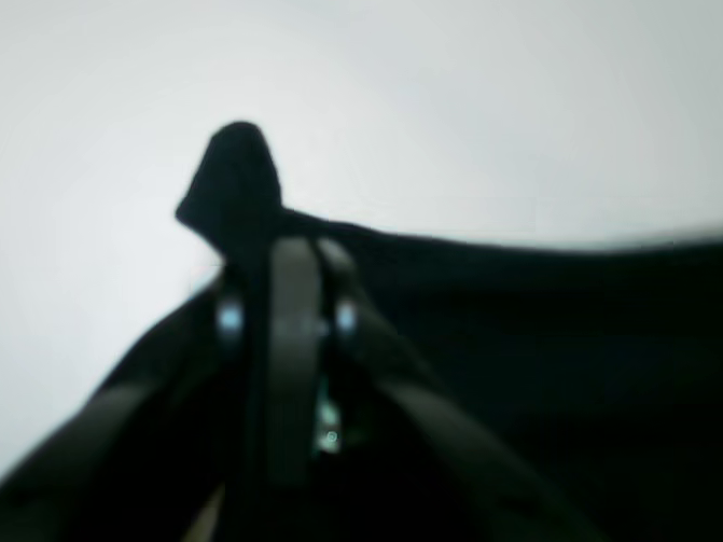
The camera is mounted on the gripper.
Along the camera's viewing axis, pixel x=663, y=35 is 18.8 cm out.
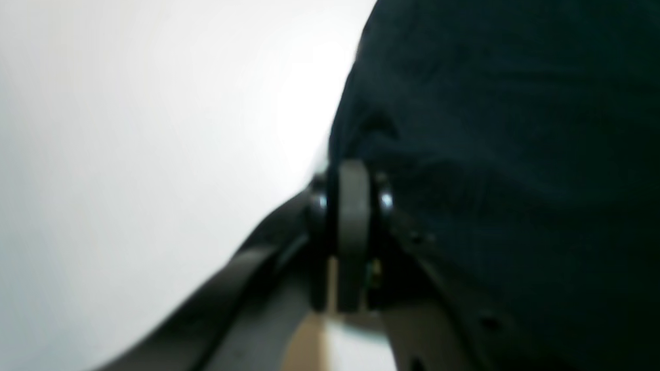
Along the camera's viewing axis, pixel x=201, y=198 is 16.8 cm out.
